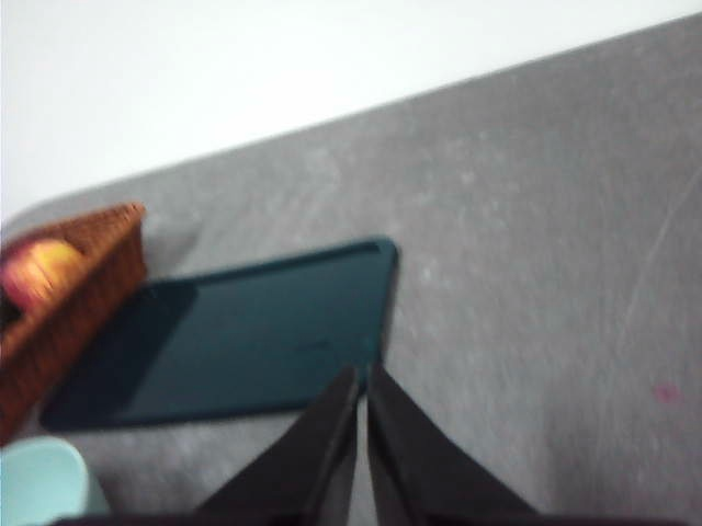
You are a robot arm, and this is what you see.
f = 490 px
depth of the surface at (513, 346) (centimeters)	27.5
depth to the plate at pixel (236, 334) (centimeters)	37.0
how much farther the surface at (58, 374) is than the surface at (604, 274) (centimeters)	11.4
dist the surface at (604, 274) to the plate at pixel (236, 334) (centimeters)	25.4
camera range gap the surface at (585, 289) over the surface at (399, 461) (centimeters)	21.2
